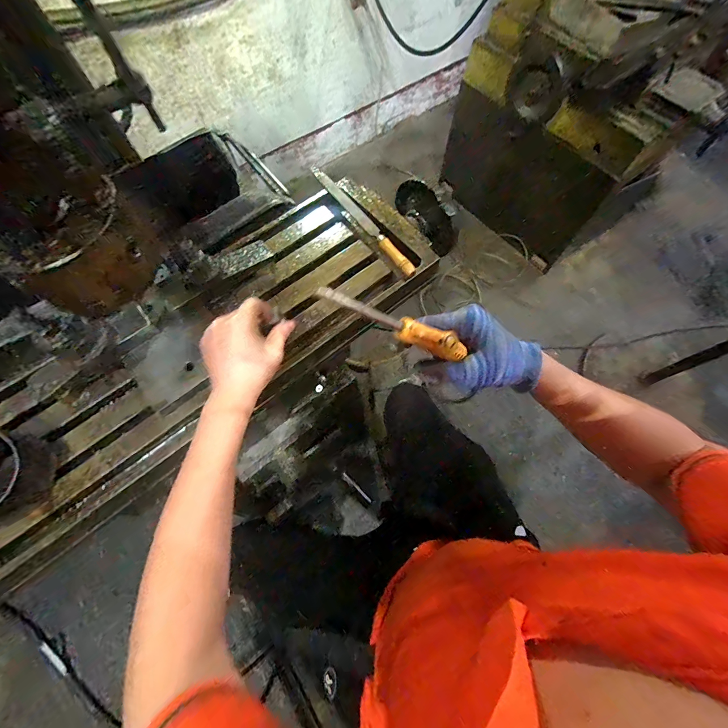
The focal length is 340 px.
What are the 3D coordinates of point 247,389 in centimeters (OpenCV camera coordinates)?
(-11.3, 2.5, 32.5)

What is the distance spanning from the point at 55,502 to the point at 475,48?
5.920 ft

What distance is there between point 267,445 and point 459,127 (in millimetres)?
1665

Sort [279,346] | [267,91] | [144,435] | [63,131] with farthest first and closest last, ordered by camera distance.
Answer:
[267,91] → [63,131] → [144,435] → [279,346]

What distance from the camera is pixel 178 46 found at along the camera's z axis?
113.2 centimetres

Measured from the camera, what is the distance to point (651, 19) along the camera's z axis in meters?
0.738

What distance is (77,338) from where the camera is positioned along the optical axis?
404 mm

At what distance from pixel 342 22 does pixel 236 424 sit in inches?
69.58

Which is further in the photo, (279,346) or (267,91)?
(267,91)

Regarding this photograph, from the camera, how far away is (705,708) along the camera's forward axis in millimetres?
146

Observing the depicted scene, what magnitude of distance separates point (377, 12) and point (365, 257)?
1486 mm

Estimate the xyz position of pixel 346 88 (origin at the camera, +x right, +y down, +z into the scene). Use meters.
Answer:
(-0.085, -1.313, 1.598)

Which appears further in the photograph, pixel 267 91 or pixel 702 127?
pixel 267 91

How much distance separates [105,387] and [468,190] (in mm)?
1843

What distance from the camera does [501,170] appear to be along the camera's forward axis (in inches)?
60.80

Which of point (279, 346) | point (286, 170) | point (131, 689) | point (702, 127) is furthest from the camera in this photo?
point (286, 170)

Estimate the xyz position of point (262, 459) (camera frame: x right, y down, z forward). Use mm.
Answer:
(-178, 167, 587)

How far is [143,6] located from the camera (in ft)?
3.321

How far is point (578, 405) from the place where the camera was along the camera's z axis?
1.125 ft

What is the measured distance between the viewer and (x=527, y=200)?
1.548m

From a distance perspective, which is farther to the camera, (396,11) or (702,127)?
(396,11)

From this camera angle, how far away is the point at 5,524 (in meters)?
0.366

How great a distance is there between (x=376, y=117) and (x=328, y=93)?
12.58 inches
